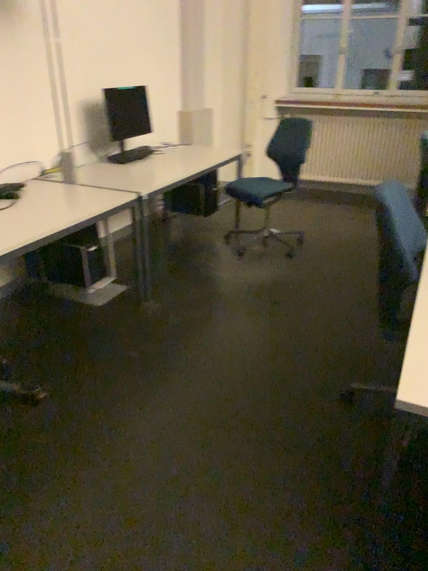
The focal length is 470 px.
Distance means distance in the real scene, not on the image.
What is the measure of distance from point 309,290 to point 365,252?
897 millimetres

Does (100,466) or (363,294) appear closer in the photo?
(100,466)

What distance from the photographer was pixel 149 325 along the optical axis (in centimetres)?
280

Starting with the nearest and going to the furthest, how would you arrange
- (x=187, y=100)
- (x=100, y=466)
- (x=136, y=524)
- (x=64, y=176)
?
(x=136, y=524) → (x=100, y=466) → (x=64, y=176) → (x=187, y=100)

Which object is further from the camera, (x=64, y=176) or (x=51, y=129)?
(x=51, y=129)

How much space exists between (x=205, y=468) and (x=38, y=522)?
0.61m

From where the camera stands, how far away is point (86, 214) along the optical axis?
7.88 ft

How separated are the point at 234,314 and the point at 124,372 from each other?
84cm

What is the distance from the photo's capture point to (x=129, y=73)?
3947mm

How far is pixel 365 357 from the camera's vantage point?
98.4 inches

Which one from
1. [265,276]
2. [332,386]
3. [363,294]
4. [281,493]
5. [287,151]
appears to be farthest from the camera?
[287,151]

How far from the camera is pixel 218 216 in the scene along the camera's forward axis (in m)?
4.79

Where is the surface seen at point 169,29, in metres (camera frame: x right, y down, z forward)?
(-0.41, -2.35, 4.45)

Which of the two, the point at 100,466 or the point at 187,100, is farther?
the point at 187,100

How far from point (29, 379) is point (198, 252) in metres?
1.87

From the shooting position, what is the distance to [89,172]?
3170mm

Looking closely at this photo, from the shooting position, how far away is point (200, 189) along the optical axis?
165 inches

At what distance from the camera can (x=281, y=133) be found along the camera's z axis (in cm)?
384

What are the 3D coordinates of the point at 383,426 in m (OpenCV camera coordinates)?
(0.72, 0.62, 1.99)

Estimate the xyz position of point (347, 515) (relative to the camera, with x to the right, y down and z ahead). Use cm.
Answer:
(46, 81, 162)

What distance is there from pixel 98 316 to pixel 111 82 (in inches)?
78.4

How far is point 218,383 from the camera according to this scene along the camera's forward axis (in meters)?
2.31

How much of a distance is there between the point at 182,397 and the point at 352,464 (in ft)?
2.61
